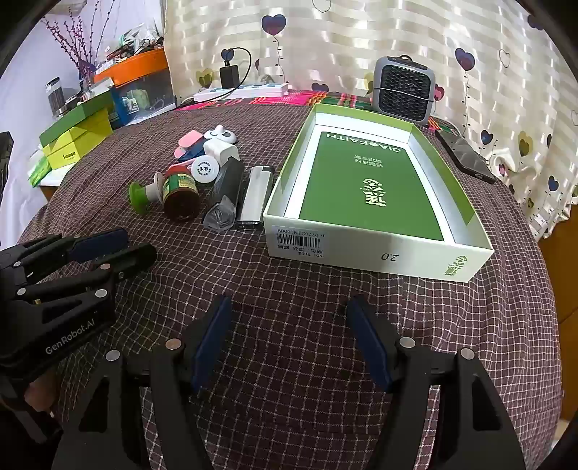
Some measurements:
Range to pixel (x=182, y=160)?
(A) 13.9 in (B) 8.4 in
(B) 8.4 in
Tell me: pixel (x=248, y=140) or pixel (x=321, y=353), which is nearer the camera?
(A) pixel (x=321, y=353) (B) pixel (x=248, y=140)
(A) pixel (x=321, y=353)
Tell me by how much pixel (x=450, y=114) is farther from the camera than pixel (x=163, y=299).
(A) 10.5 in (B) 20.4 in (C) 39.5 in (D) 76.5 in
(A) 10.5 in
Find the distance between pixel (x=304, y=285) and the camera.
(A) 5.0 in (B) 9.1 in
(A) 5.0 in
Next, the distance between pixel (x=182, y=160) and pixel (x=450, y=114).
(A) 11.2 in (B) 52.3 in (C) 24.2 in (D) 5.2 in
(C) 24.2 in
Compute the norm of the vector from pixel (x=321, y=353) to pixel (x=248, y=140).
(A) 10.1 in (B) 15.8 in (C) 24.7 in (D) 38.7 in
(A) 10.1 in
